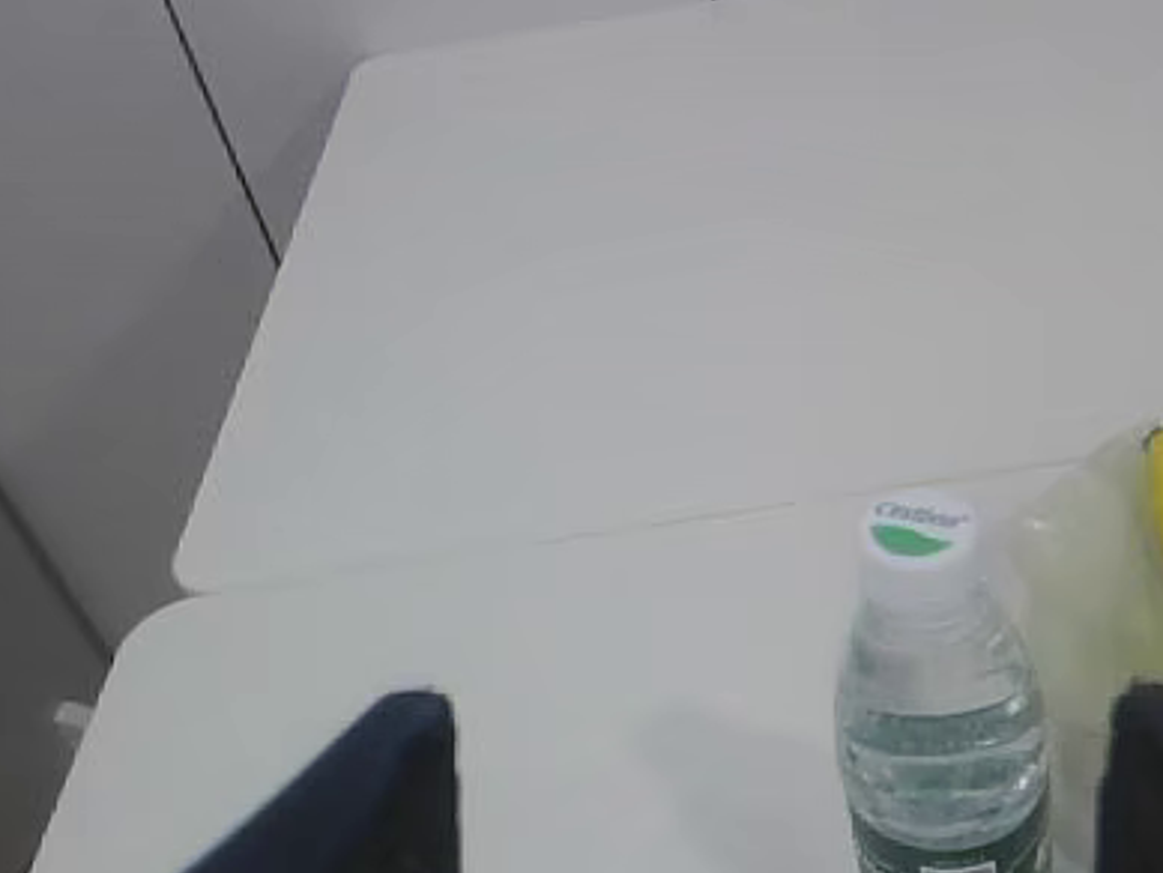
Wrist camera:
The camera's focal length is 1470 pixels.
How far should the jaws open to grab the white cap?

0.027 m

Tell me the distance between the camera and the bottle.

0.382 m

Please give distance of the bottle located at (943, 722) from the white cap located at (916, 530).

0.058 m

